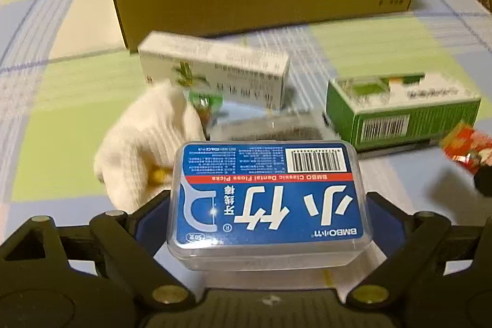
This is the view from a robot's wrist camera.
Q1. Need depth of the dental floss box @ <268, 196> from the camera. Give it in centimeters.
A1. 13.0 cm.

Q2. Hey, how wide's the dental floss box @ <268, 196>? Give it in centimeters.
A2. 5.4 cm.

